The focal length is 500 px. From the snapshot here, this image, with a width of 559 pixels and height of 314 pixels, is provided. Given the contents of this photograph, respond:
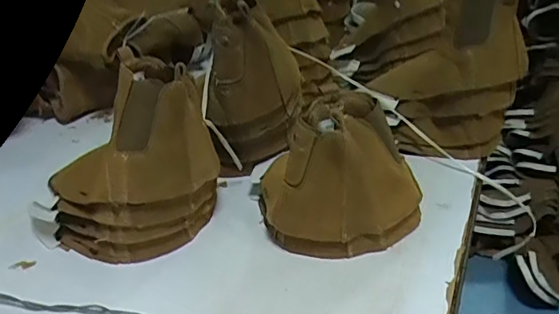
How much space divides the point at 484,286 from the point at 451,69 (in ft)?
3.71

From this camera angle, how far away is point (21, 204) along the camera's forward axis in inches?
27.46

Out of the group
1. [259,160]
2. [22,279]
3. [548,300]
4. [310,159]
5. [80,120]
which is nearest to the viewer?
[310,159]

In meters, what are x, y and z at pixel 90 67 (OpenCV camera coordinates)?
(-0.347, -0.164, 0.914)

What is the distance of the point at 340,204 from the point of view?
521 millimetres

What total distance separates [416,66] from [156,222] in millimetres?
435

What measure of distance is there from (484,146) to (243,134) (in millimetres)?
357

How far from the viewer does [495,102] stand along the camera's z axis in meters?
0.69

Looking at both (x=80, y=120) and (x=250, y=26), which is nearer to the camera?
(x=250, y=26)

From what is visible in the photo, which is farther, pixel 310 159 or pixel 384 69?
pixel 384 69

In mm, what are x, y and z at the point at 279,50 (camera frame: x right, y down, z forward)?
(-1, -138, 647)

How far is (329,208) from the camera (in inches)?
20.56

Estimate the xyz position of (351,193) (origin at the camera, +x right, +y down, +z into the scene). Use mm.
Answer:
(75, 38, 517)

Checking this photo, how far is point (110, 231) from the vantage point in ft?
1.83

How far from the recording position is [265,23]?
646mm

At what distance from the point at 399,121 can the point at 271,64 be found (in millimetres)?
217

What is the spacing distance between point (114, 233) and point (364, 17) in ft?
2.54

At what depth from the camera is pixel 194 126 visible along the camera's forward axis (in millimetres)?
563

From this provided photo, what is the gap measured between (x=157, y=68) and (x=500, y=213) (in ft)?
4.68

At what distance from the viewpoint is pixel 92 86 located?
94.0 centimetres

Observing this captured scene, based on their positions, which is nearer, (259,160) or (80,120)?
(259,160)

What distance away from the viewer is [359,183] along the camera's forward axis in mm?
516

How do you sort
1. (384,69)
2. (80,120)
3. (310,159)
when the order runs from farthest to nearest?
(80,120) > (384,69) > (310,159)
